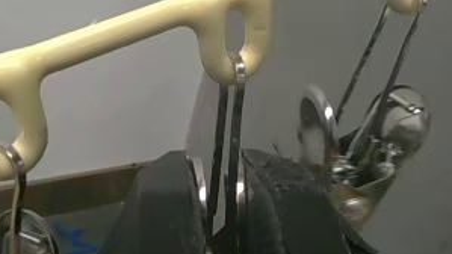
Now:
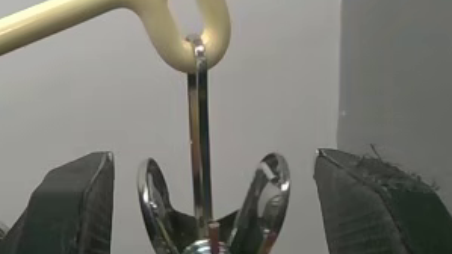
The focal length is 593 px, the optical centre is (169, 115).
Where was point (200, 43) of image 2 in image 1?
moved
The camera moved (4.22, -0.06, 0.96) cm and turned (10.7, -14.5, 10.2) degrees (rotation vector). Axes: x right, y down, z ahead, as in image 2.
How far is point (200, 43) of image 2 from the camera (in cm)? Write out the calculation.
In image 1: it moved, so can't triangulate
Depth by eye ~ 11.9 cm
